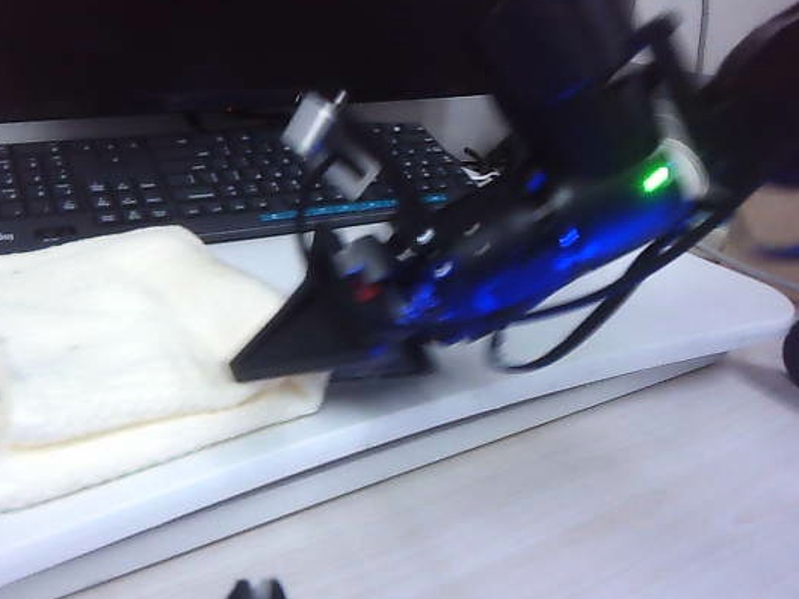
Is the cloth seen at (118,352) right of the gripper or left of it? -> Left
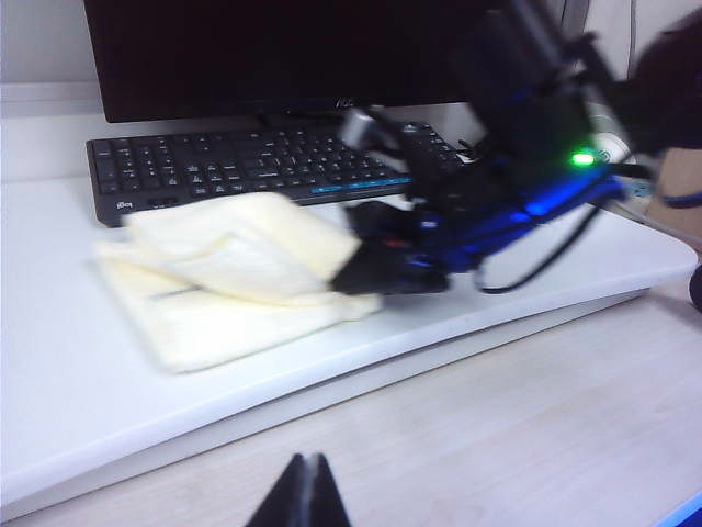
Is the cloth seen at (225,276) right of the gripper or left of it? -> Left
